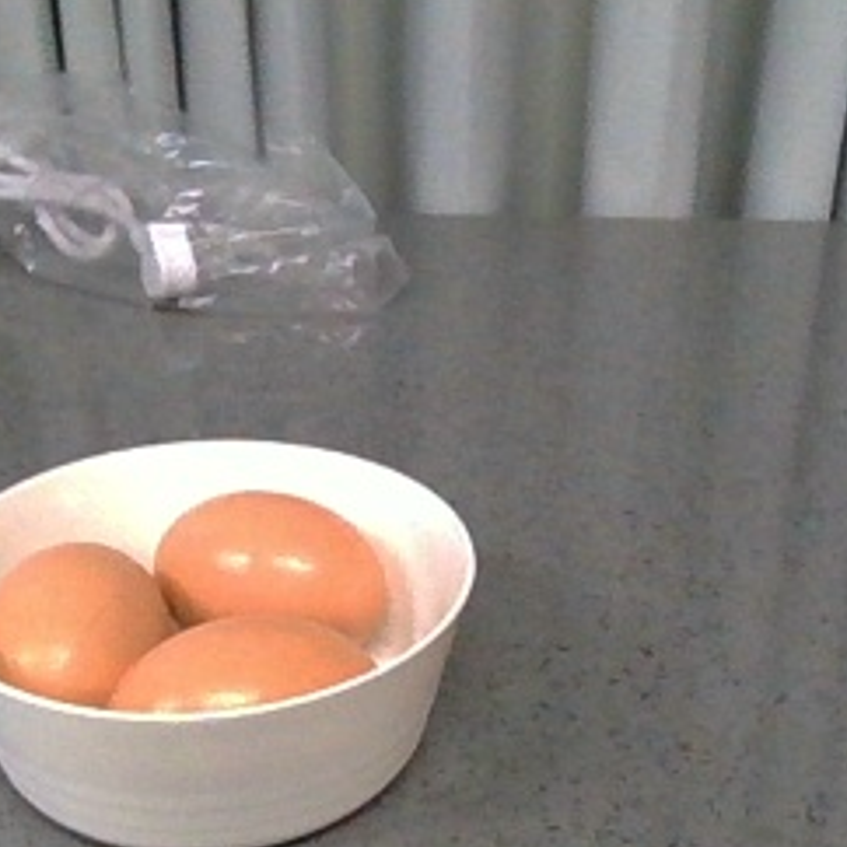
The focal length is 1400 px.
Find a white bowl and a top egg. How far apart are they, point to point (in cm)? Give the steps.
White bowl: pixel (208, 785), depth: about 27.0 cm
Top egg: pixel (253, 551), depth: about 32.8 cm
Difference in the image plane: about 4.7 cm
Depth difference = 32.8 - 27.0 = 5.8 cm
Total distance = sqrt(difference in the image plane^2 + depth difference^2) = sqrt(4.7^2 + 5.8^2) = 7.5 cm
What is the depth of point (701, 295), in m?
0.606
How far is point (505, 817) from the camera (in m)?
0.304
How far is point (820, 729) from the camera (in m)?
0.334
